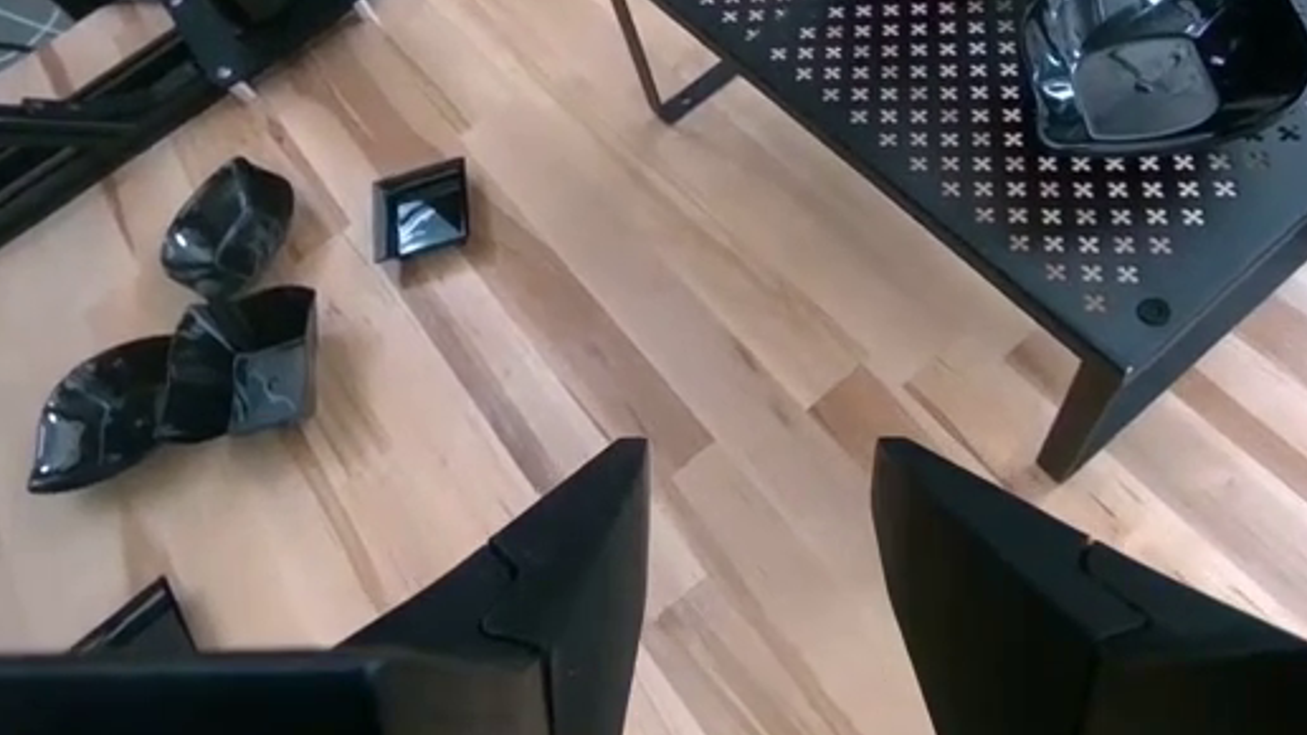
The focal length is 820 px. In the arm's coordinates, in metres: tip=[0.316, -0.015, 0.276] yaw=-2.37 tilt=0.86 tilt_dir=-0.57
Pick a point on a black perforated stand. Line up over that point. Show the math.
Black perforated stand: pixel (1138, 247)
Spot straight below the gripper: (885, 664)
Gap right in the image ≈ 0.102 m
Gap up in the image ≈ 0.117 m
Image right, in the arm's axes = (cos(yaw), sin(yaw)) = (cos(-2.37), sin(-2.37)) = (-0.717, -0.697)
Image up, in the arm's axes = (-sin(yaw), cos(yaw)) = (0.697, -0.717)
Move = gap right * image right + gap up * image up = 0.102 * (-0.717, -0.697) + 0.117 * (0.697, -0.717) = (0.008, -0.155) m
Target = tip + move = (0.316, -0.015) + (0.008, -0.155) = (0.324, -0.170) m
Length of the move = sqrt(0.008^2 + (-0.155)^2) = 0.155 m
Lined up to begin with (within 0.02 m)? 0.155 >= 0.02, so no
